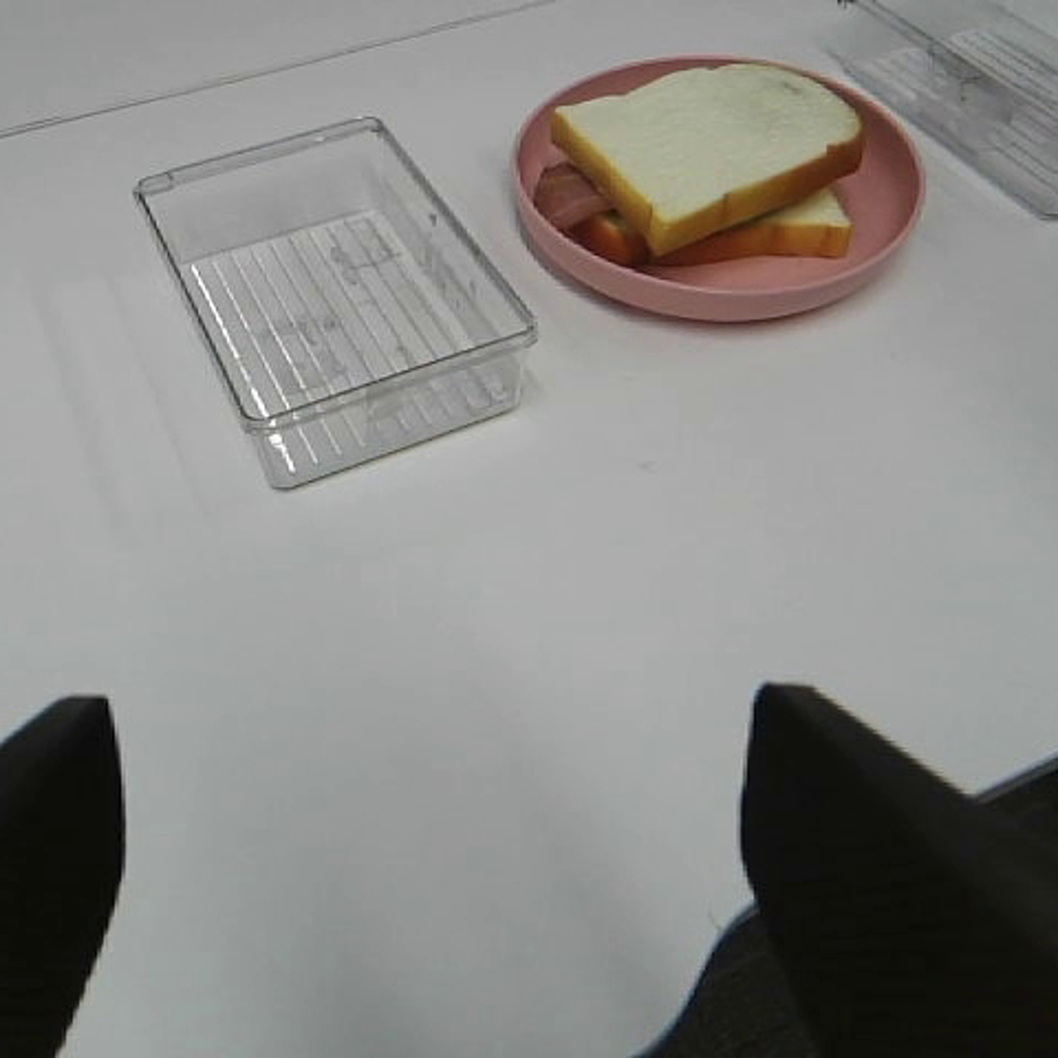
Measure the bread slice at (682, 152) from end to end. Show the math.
Physical size ≈ 13.4 cm
Edge pixels: (597, 186), (833, 93)
Apparent size = sqrt((833 - 597)^2 + (186 - 93)^2) = 254 px
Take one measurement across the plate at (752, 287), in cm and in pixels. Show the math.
Physical size ≈ 20.3 cm
Edge pixels: (516, 188), (924, 188)
Apparent size = 924 - 516 = 408 px
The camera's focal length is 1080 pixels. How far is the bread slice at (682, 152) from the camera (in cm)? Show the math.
Distance from the camera = focal length * physical size / apparent size = 1080 * 13.4 / 254 = 57.0 cm
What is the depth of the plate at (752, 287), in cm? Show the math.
Distance from the camera = focal length * physical size / apparent size = 1080 * 20.3 / 408 = 53.7 cm
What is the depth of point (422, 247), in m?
0.559
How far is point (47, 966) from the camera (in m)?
0.099
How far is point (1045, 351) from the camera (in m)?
0.514
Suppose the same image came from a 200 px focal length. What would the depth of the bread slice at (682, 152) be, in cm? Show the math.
Distance from the camera = focal length * physical size / apparent size = 200 * 13.4 / 254 = 10.6 cm
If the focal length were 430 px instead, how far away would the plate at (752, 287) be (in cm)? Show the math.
Distance from the camera = focal length * physical size / apparent size = 430 * 20.3 / 408 = 21.4 cm
